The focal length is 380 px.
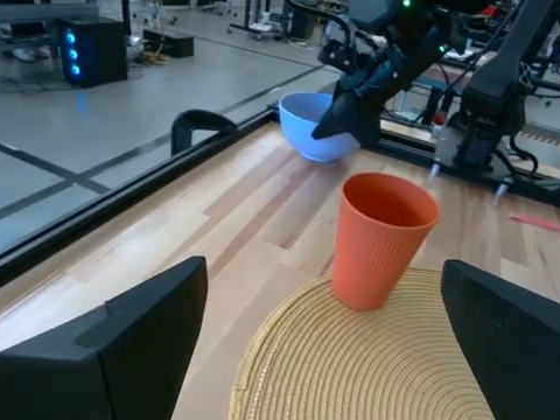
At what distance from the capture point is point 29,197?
6.344 ft

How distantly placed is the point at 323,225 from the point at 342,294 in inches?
5.19

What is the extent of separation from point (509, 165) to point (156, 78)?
381.5 cm

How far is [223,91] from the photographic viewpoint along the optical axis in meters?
3.726

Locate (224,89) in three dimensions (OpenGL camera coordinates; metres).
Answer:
(-0.548, 1.203, -3.803)

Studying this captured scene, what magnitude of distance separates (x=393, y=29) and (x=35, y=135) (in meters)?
2.749

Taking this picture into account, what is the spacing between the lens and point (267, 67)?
4637 mm

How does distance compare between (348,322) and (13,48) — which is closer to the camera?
(348,322)

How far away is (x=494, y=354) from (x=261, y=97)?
3.755 meters

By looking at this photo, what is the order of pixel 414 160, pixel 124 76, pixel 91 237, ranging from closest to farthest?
pixel 91 237 → pixel 414 160 → pixel 124 76

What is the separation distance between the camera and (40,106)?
2.914m

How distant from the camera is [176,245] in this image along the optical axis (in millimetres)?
409

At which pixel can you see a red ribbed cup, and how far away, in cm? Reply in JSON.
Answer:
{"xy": [385, 238], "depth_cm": 29.1}

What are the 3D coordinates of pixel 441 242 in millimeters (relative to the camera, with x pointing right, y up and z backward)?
(207, -41, -472)

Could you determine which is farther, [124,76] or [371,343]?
[124,76]

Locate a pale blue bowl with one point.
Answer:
(301, 114)

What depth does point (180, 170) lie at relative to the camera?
1.755 ft

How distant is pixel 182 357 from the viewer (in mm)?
89

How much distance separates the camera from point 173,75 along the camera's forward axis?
3.983 m
